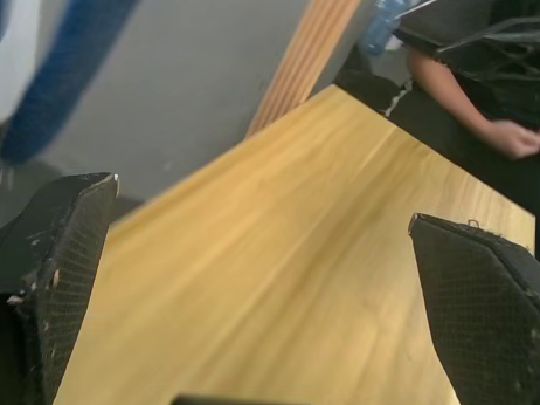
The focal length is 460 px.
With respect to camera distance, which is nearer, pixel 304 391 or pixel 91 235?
pixel 91 235

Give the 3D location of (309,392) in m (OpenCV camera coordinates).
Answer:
(0.021, 0.108, 0.272)

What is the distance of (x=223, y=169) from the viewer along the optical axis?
409mm

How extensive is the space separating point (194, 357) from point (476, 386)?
208mm

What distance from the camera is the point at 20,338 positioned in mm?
60

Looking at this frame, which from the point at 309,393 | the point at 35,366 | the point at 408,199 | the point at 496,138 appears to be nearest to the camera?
the point at 35,366

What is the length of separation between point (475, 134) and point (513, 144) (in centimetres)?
7.3

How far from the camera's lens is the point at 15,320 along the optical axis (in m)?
0.06

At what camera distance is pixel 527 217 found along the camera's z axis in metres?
0.49

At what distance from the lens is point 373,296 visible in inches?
13.60

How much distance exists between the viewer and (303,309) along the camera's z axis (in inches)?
12.49

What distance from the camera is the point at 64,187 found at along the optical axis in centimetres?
8.0

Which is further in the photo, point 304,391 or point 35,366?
point 304,391

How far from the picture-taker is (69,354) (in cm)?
7.5

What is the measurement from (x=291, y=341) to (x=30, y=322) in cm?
25.1

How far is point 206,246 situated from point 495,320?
266 mm

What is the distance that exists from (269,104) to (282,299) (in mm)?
300

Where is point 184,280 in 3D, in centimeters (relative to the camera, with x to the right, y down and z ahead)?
(-5.7, 5.1, 30.2)

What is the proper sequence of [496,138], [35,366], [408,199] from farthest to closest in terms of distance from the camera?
[496,138] → [408,199] → [35,366]

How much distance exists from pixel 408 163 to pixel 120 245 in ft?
1.09

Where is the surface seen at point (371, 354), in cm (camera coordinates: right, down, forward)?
(6.3, 9.7, 30.6)

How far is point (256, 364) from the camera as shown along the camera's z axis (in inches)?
10.86

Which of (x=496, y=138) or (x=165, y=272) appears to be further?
(x=496, y=138)
